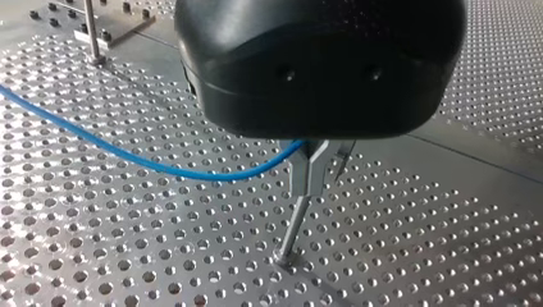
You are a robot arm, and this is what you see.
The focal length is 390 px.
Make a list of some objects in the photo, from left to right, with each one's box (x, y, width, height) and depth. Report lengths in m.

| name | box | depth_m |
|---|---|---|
| metal rod | [85, 0, 19, 64] | 0.435 |
| metal rod | [275, 196, 35, 69] | 0.297 |

